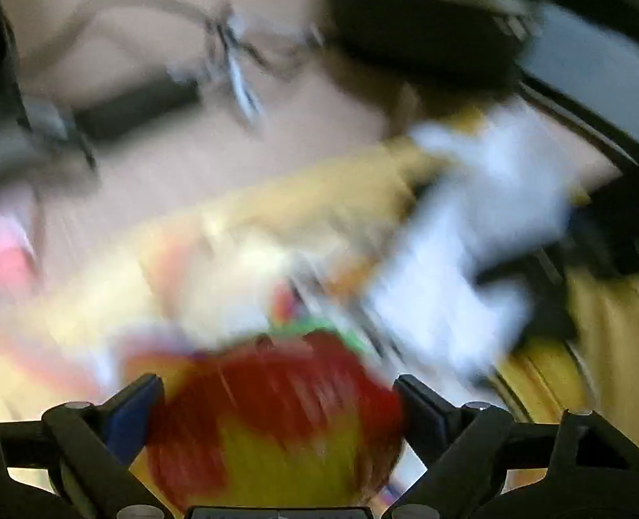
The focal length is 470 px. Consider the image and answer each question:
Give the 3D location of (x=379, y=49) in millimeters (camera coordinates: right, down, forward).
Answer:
(53, -174, 361)

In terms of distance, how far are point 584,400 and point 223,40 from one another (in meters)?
0.349

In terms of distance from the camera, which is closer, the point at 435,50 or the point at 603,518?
the point at 603,518

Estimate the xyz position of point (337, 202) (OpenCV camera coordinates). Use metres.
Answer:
(0.013, -0.040, 0.326)

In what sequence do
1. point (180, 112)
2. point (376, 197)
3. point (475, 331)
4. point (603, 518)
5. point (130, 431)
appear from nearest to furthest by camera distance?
point (603, 518) < point (130, 431) < point (475, 331) < point (376, 197) < point (180, 112)

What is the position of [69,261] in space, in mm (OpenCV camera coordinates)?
(-157, 1, 266)

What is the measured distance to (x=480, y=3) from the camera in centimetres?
30.1

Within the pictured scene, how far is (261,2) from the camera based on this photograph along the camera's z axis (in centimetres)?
44.3

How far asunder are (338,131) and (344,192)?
92 millimetres

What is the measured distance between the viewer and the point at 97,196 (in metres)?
0.311

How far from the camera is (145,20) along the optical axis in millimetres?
382

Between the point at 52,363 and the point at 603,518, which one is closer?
the point at 603,518

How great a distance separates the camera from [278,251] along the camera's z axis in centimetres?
28.6

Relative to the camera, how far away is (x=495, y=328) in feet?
0.630

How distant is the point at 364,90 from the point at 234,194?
0.219 metres

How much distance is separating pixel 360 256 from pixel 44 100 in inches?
12.75

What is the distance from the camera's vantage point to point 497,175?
0.584 ft

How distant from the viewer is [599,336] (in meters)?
0.264

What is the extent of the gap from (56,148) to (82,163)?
2.8 centimetres

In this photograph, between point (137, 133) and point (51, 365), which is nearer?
point (51, 365)

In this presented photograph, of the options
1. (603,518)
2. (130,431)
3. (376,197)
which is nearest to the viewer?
(603,518)

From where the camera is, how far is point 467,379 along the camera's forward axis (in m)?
0.235

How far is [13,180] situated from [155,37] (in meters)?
0.199
